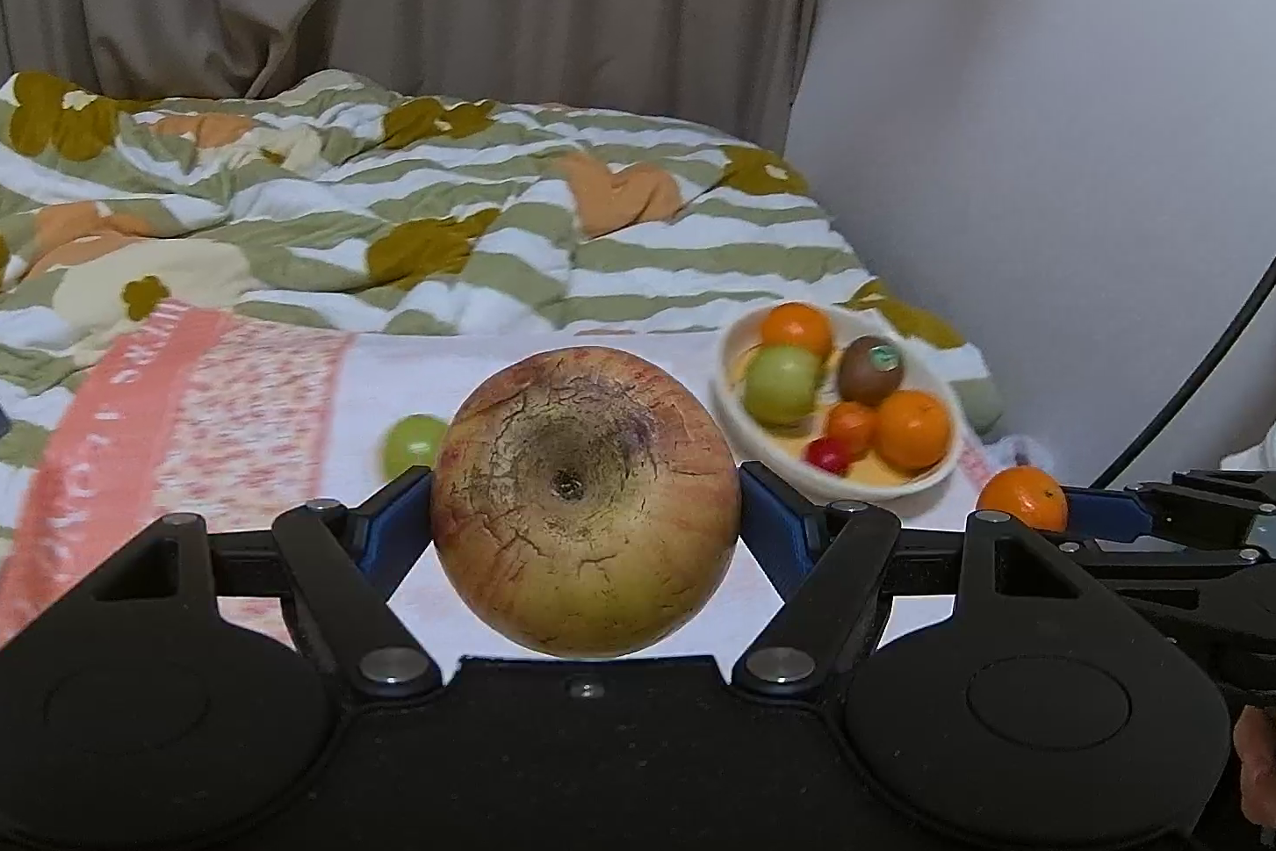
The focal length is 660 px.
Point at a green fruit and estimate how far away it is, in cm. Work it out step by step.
Pixel: (780, 379)
Endpoints: (772, 424), (788, 345)
Size in the image = sqrt((788 - 772)**2 + (424 - 345)**2) = 81 px
Real size ~ 5.5 cm
Distance = focal length * real size / size in the image = 660 * 5.5 / 81 = 44.8 cm
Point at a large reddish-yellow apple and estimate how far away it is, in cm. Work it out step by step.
Pixel: (585, 490)
Endpoints: (431, 501), (738, 501)
Size in the image = 738 - 431 = 307 px
Real size ~ 6.3 cm
Distance = focal length * real size / size in the image = 660 * 6.3 / 307 = 13.5 cm
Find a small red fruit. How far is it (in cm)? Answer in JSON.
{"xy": [829, 454], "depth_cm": 39.9}
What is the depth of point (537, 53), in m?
1.44
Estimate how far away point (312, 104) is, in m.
1.18
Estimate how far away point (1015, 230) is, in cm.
86.0
